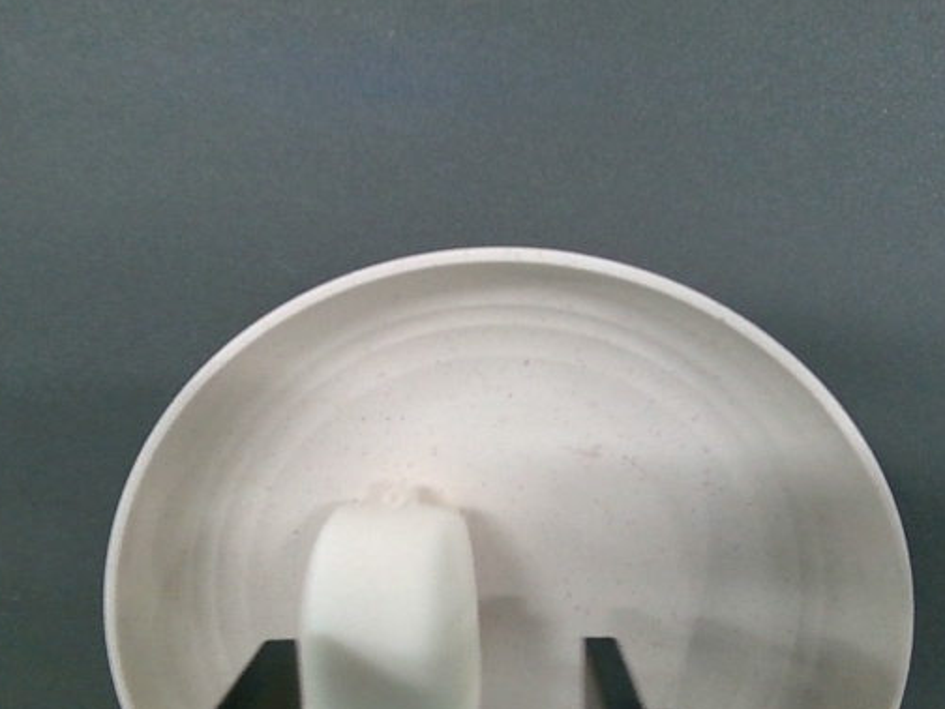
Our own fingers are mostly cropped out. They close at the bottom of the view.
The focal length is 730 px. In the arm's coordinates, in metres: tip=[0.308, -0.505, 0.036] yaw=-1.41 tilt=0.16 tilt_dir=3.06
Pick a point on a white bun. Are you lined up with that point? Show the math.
White bun: at (392, 627)
Spot straight below the gripper: (442, 703)
Offset right in the picture ≈ -0.008 m
Offset up in the picture ≈ 0.023 m
Picture right, in the arm's axes = (cos(yaw), sin(yaw)) = (cos(-1.41), sin(-1.41)) = (0.160, -0.987)
Picture up, in the arm's axes = (-sin(yaw), cos(yaw)) = (0.987, 0.160)
Move = offset right · picture right + offset up · picture up = -0.008 · (0.160, -0.987) + 0.023 · (0.987, 0.160) = (0.021, 0.012) m
New position = tip + move = (0.308, -0.505) + (0.021, 0.012) = (0.329, -0.493) m
Length of the move = √(0.021² + 0.012²) = 0.024 m
Lined up (within 0.02 m)? 0.024 ≥ 0.02, so no
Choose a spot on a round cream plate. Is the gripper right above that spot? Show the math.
Round cream plate: at (670, 458)
Spot straight below the gripper: (442, 703)
Offset right in the picture ≈ 0.057 m
Offset up in the picture ≈ 0.045 m
Picture right, in the arm's axes = (cos(yaw), sin(yaw)) = (cos(-1.41), sin(-1.41)) = (0.160, -0.987)
Picture up, in the arm's axes = (-sin(yaw), cos(yaw)) = (0.987, 0.160)
Move = offset right · picture right + offset up · picture up = 0.057 · (0.160, -0.987) + 0.045 · (0.987, 0.160) = (0.054, -0.049) m
New position = tip + move = (0.308, -0.505) + (0.054, -0.049) = (0.362, -0.554) m
Length of the move = √(0.054² + (-0.049)²) = 0.073 m
Lined up (within 0.02 m)? 0.073 ≥ 0.02, so no
